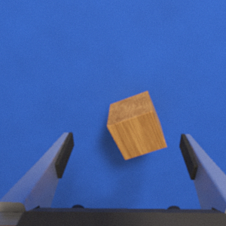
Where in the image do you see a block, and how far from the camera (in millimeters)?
[136, 126], 172 millimeters

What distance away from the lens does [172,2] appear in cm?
15.7

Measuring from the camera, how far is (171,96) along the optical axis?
0.20 meters

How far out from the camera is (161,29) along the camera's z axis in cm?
16.9

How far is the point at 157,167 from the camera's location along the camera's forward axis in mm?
256

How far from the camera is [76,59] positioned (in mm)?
189

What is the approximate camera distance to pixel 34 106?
0.22 metres
